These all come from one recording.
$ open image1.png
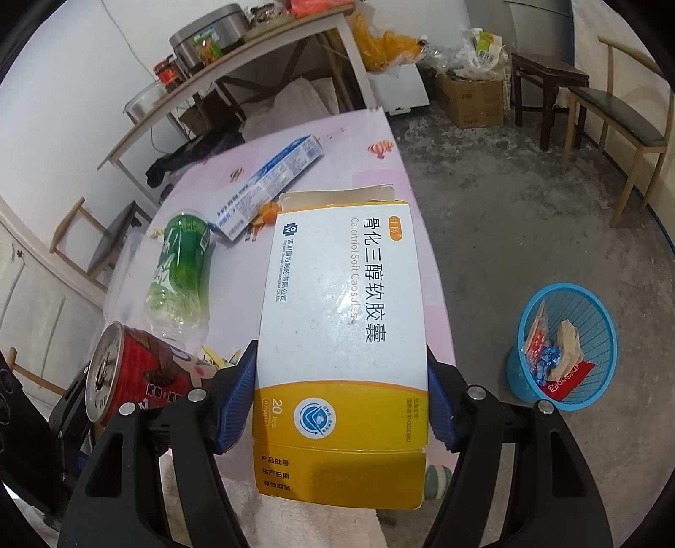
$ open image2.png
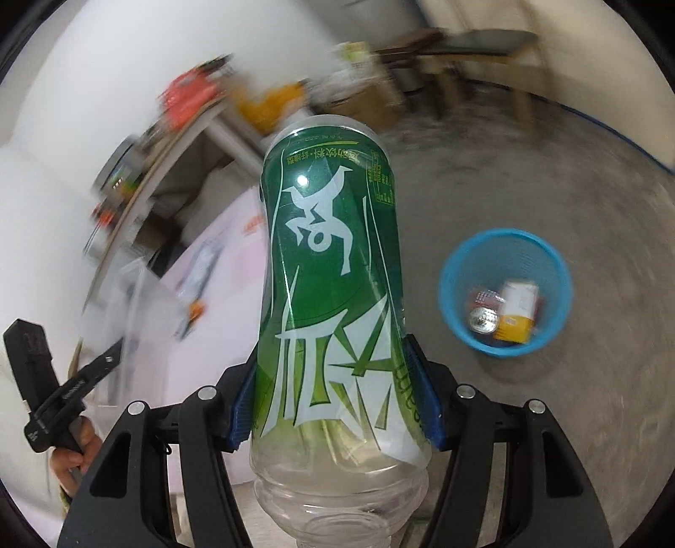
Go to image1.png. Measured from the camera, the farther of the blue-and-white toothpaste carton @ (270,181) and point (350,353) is the blue-and-white toothpaste carton @ (270,181).
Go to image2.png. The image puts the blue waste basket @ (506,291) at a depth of 467 mm.
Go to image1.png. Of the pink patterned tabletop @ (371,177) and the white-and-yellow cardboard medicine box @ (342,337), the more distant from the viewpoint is the pink patterned tabletop.
